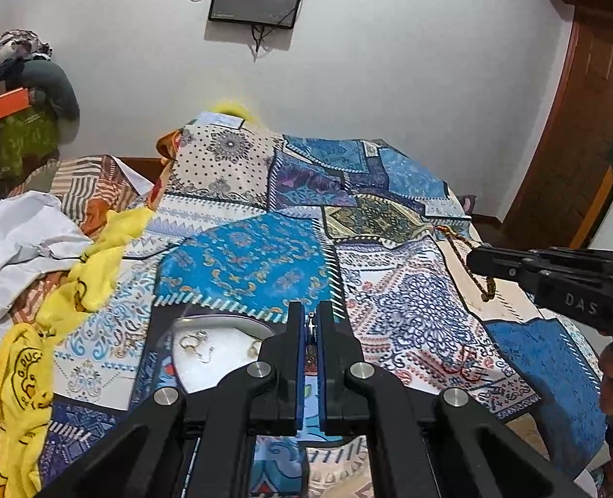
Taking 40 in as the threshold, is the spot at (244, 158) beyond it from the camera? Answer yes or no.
no
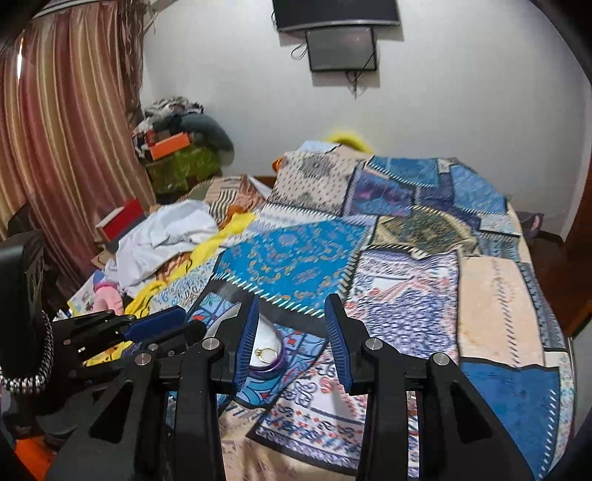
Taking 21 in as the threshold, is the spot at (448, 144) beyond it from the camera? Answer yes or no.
yes
